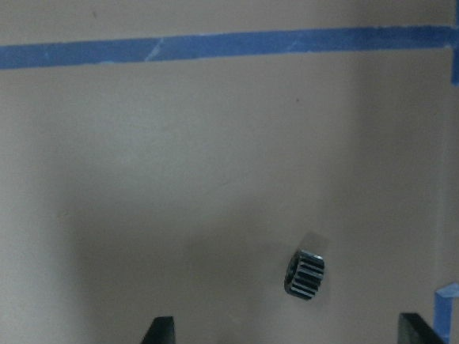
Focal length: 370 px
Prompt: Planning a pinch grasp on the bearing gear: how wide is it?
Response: Width-wise, the bearing gear comes in at 18 mm.

